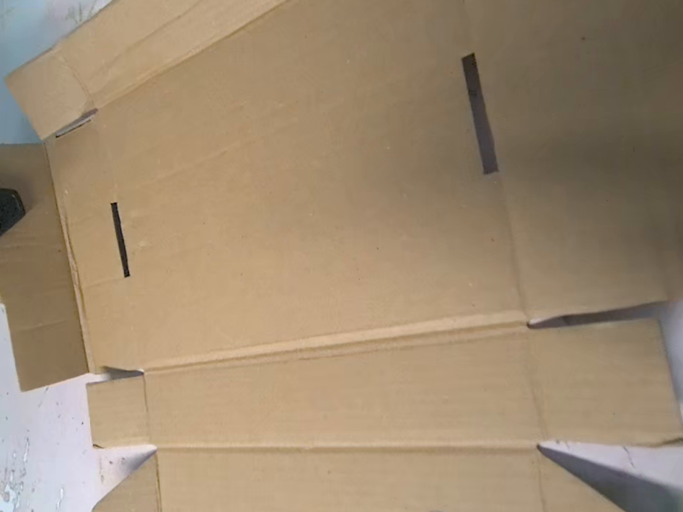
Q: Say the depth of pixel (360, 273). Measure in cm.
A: About 20.2 centimeters from the camera.
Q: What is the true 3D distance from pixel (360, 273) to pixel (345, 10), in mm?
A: Just about 102 millimeters.
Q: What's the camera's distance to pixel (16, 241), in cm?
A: I'd estimate 26.6 centimeters.
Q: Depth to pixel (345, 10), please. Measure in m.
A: The depth is 0.205 meters.
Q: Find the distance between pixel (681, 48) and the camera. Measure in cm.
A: Depth: 15.8 centimeters.
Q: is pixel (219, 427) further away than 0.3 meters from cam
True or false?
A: false
